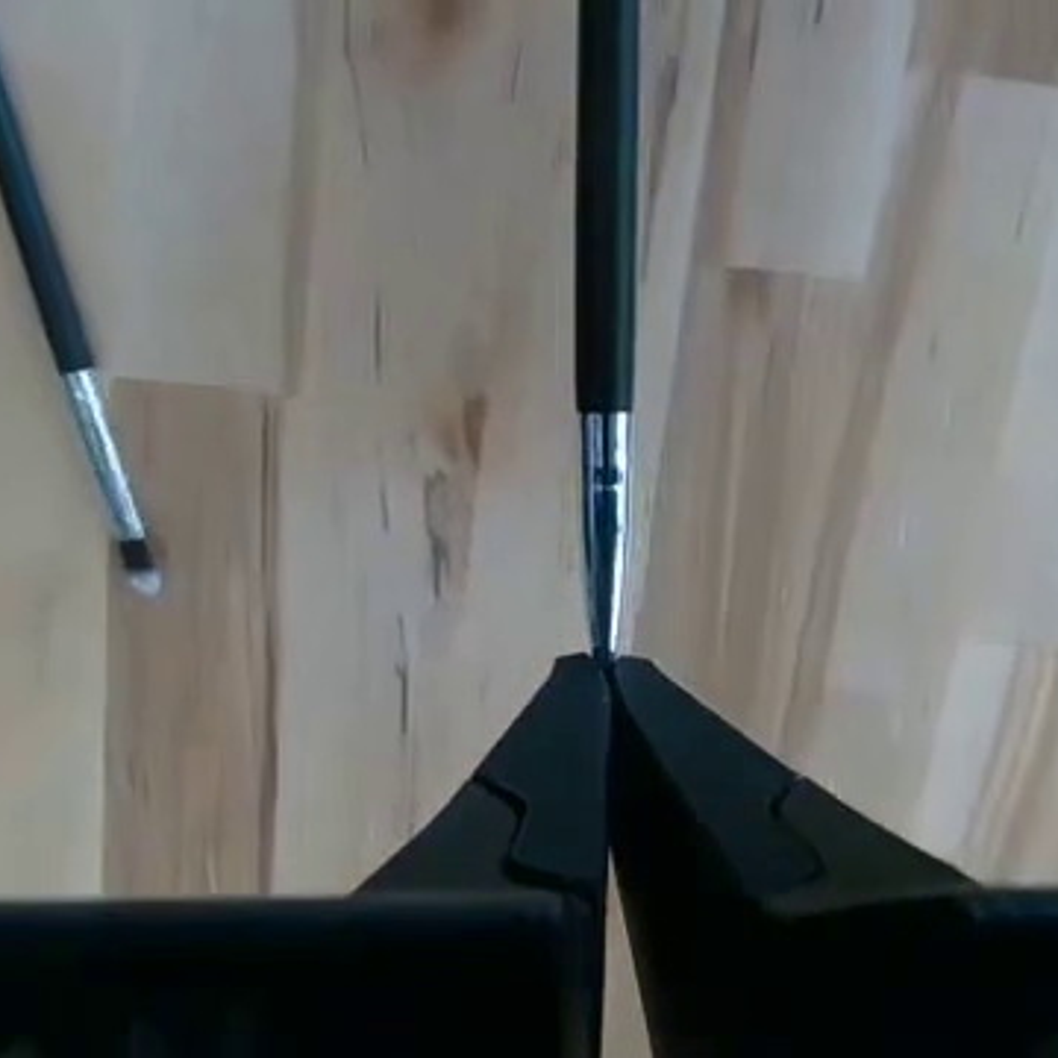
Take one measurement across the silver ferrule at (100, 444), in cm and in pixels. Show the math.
Physical size ≈ 4.1 cm
Endpoints: (77, 371), (130, 539)
Apparent size = √((130 - 77)² + (539 - 371)²) = 176 px
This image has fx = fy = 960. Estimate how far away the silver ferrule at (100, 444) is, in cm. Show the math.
Depth = focal length × physical size / apparent size = 960 × 4.1 / 176 = 22.4 cm
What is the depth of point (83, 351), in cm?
21.9
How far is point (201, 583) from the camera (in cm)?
23.5
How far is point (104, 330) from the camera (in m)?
0.22
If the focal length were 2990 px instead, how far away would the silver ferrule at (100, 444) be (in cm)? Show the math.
Depth = focal length × physical size / apparent size = 2990 × 4.1 / 176 = 69.7 cm
